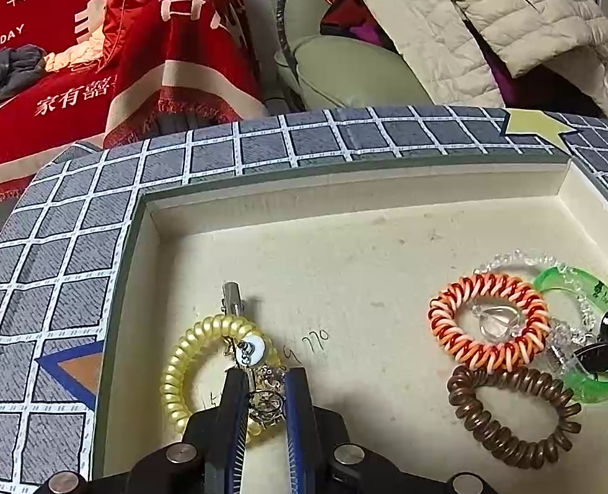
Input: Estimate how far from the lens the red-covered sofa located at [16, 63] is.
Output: approximately 84.0 centimeters
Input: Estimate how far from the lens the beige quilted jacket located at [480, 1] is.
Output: approximately 46.1 centimeters
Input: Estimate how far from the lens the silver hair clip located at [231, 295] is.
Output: approximately 16.9 centimeters
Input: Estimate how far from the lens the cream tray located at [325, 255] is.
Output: approximately 20.1 centimeters
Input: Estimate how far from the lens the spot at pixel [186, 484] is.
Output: approximately 6.6 centimeters
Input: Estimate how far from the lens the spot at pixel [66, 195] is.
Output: approximately 25.9 centimeters
